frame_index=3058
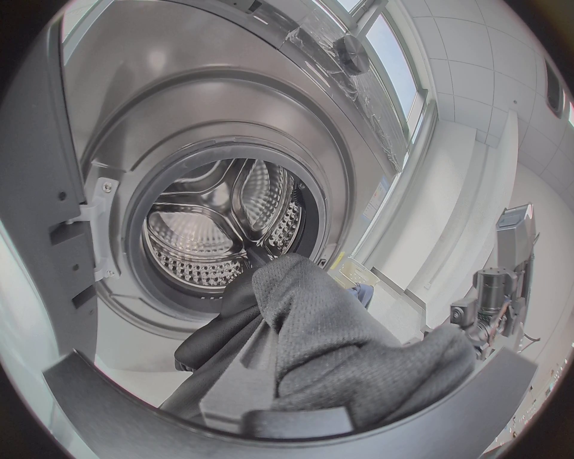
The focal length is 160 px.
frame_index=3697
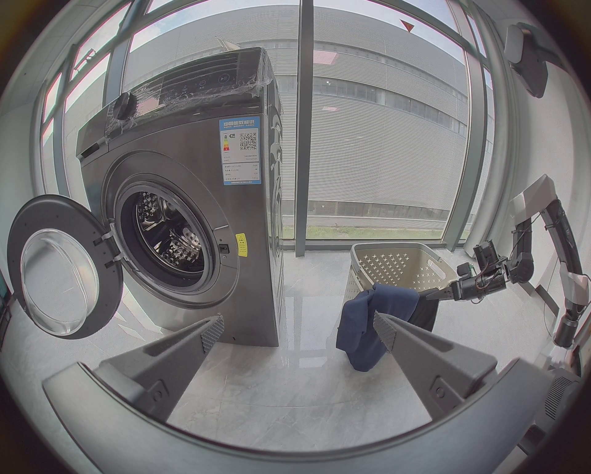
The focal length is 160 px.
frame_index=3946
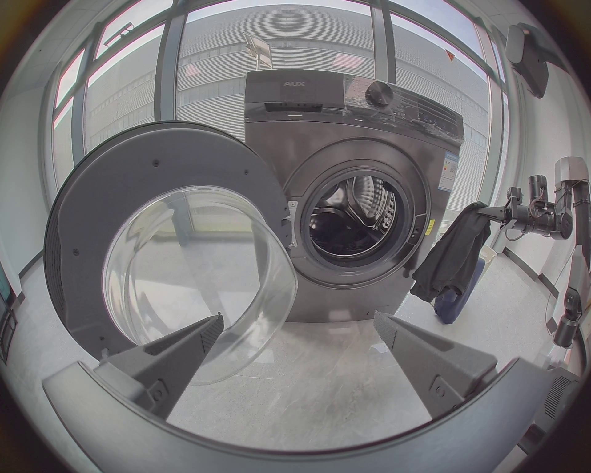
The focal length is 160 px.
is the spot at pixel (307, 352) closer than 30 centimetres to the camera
No.

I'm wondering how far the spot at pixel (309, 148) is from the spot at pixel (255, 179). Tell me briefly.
Straight line: 15.7 centimetres.

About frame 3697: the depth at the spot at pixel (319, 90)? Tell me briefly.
The spot at pixel (319, 90) sits about 76.0 centimetres away.

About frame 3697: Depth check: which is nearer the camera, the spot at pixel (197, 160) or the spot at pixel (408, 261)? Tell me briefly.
I'd say the spot at pixel (197, 160).

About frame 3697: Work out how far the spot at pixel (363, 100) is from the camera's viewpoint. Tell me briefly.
About 77.9 centimetres.

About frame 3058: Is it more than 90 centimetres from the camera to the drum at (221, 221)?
No.

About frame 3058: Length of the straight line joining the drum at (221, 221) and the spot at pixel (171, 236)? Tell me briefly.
~16.9 centimetres

